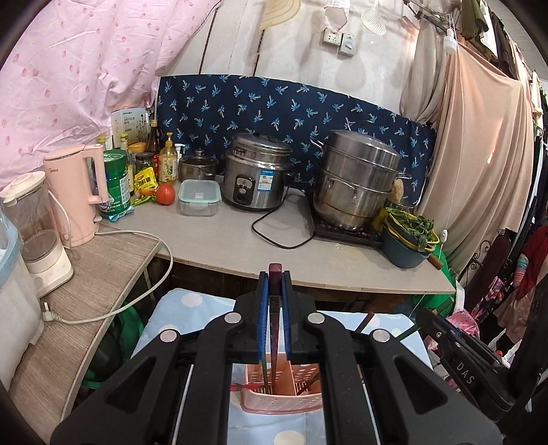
how far is the spot at pixel (394,199) from the spot at pixel (326,369) in real life
Answer in inches.

The distance from the spot at pixel (326,369) to the spot at pixel (394,199) is 35 inches.

how far is the spot at pixel (250,343) from the spot at pixel (415,94) in real life
Answer in inches.

The distance from the spot at pixel (415,94) to the spot at pixel (250,343) is 50 inches.

how far is the spot at pixel (216,46) from the spot at pixel (253,73) in real life
Answer in inches.

The distance from the spot at pixel (253,73) to the spot at pixel (216,46) is 10 inches.

The spot at pixel (184,232) is how far from the camera? Answer in inches.

The depth of the spot at pixel (184,232) is 23 inches.

So how far away from us is the spot at pixel (216,46) in this picture? Answer in inches.

Measured from the camera, the spot at pixel (216,46) is 30 inches away.

Please report the distance between the lens and the spot at pixel (415,94). Answer in inches.

Looking through the camera, the spot at pixel (415,94) is about 31 inches away.

What's the depth to the spot at pixel (394,199)? Answer in inches.

From the look of it, the spot at pixel (394,199) is 30 inches from the camera.

